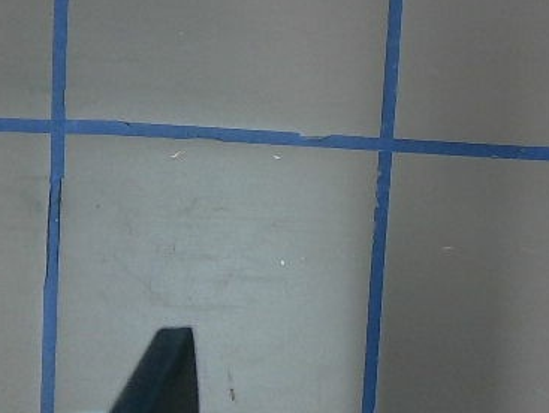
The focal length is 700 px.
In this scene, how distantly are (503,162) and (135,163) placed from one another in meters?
0.27

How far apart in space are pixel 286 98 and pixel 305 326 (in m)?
0.17

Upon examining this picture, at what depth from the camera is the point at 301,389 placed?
1.754ft

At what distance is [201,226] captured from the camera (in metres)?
0.53

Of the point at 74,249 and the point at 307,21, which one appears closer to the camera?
the point at 307,21

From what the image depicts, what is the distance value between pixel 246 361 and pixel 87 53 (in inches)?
10.05

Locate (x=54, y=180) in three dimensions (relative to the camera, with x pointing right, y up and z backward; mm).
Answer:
(-160, 20, -535)

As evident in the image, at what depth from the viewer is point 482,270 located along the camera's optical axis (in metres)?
0.51

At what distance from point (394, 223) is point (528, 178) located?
105mm

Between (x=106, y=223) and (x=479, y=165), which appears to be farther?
(x=106, y=223)

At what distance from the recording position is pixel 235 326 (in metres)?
0.53

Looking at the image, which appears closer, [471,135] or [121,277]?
[471,135]

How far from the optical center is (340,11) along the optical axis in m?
0.50

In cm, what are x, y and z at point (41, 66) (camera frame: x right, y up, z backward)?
(-16.9, 10.2, -52.7)

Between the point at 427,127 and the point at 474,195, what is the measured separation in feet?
0.20

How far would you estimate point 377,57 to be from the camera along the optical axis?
0.50 m

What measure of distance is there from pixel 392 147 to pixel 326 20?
104 mm

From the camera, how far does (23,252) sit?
544mm

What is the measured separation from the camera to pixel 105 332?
54.4 centimetres

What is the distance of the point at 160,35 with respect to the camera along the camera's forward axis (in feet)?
1.69

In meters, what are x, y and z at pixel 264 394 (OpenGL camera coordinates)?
(-0.007, -0.141, -0.538)
